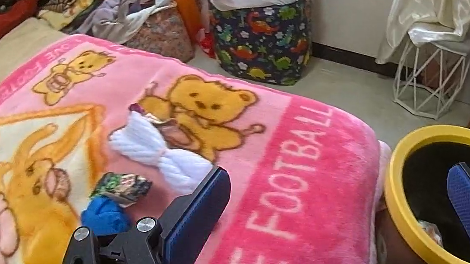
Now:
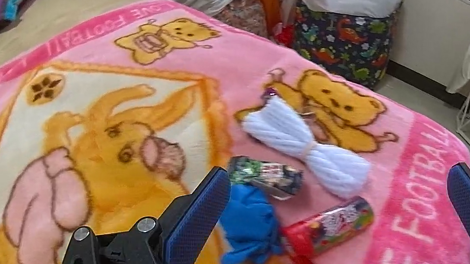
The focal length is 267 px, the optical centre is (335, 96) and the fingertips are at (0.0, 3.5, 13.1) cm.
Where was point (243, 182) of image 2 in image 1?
[101, 195]
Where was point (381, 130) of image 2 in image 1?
[248, 123]
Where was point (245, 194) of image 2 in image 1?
[99, 205]
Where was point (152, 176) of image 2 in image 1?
[51, 201]
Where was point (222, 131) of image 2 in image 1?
[98, 152]
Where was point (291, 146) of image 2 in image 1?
[146, 157]
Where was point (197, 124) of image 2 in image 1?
[81, 150]
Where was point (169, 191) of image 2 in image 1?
[60, 211]
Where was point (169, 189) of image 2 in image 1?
[59, 209]
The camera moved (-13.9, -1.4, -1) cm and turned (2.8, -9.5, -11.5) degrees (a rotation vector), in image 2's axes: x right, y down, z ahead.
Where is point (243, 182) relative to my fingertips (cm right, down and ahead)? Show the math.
Same point in image 1: (101, 195)
Lens distortion: too large to triangulate
Depth ≈ 21.8 cm
Right of the camera ≈ -8.1 cm
Down from the camera ≈ 7.6 cm
Offset = (right, down, depth) − fingertips = (-8.1, 7.6, 21.8) − (0.0, 3.5, 13.1) = (-8.1, 4.1, 8.7) cm
Between the fingers? no
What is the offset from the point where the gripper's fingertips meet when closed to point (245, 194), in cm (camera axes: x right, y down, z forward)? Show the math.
Same point in image 1: (99, 205)
Lens distortion: too large to triangulate
Depth ≈ 20.4 cm
Right of the camera ≈ -7.5 cm
Down from the camera ≈ 8.2 cm
Offset = (right, down, depth) − fingertips = (-7.5, 8.2, 20.4) − (0.0, 3.5, 13.1) = (-7.5, 4.7, 7.3) cm
Between the fingers? no
